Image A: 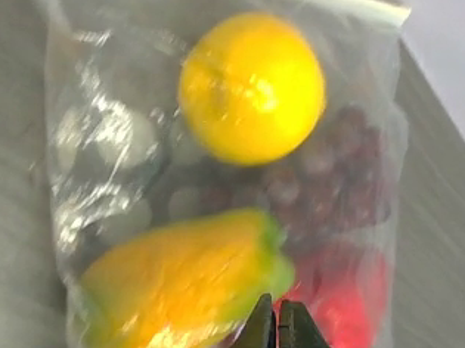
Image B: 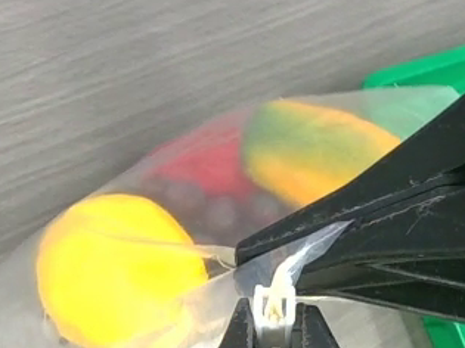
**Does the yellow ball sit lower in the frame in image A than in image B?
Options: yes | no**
no

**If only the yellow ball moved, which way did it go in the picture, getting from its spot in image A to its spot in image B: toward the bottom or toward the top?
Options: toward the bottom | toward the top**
toward the bottom

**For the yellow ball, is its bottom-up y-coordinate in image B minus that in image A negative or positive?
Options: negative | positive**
negative

